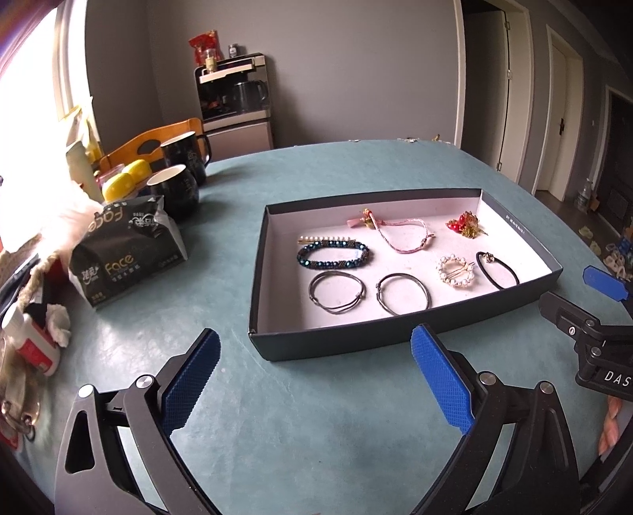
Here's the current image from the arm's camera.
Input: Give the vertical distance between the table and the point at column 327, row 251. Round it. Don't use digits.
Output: zero centimetres
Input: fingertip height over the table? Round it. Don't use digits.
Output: five centimetres
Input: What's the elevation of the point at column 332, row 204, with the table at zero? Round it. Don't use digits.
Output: three centimetres
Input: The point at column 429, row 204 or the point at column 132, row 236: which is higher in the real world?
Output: the point at column 132, row 236
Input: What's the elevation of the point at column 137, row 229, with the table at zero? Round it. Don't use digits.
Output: seven centimetres
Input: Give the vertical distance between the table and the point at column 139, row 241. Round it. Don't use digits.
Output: five centimetres
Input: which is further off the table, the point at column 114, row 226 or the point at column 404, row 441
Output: the point at column 114, row 226
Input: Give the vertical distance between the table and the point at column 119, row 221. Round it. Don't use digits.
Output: eight centimetres
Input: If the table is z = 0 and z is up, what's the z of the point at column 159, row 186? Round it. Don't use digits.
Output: seven centimetres
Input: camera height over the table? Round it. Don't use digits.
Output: seventeen centimetres
